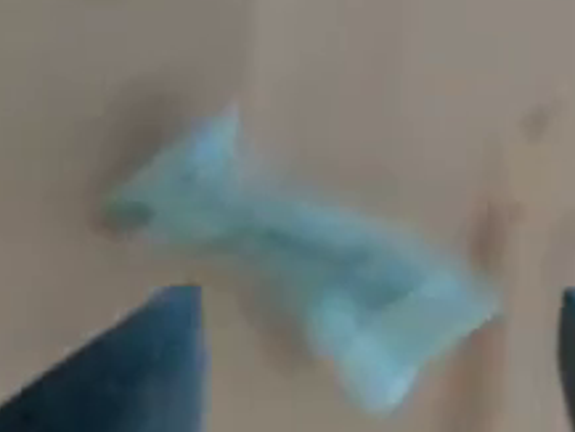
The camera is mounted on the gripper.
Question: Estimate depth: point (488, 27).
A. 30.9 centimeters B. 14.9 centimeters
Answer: B

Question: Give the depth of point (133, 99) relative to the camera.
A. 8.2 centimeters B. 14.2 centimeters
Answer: B

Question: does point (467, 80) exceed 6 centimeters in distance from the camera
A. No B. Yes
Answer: B

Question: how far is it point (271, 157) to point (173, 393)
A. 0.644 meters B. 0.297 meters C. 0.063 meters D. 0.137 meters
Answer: C

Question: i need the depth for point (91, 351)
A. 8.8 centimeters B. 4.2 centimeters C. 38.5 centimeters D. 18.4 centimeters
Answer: A

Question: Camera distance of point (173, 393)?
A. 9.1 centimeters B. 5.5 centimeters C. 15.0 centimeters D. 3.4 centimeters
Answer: A

